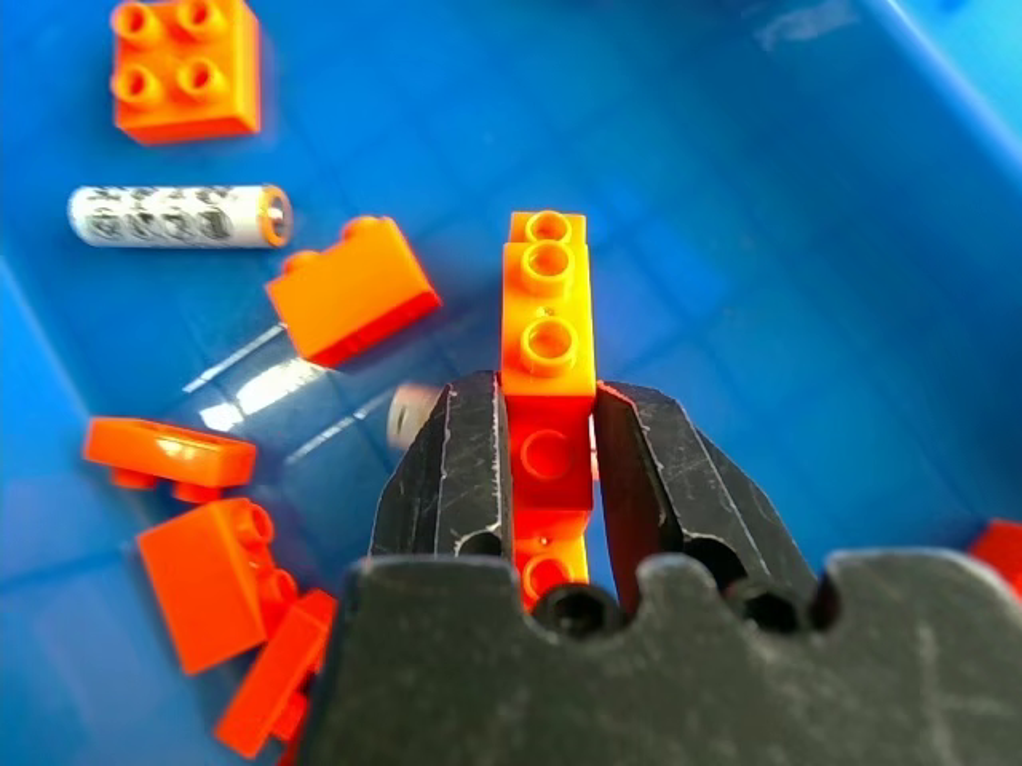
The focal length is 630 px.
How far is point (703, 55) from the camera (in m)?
0.147
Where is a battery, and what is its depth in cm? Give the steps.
Pixel: (112, 216)
Edges: (69, 216), (291, 216)
Size in the image = 291 − 69 = 222 px
Real size ≈ 4.8 cm
Distance from the camera = focal length × real size / size in the image = 630 × 4.8 / 222 = 13.6 cm
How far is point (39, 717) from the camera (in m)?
0.128
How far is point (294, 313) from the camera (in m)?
0.131
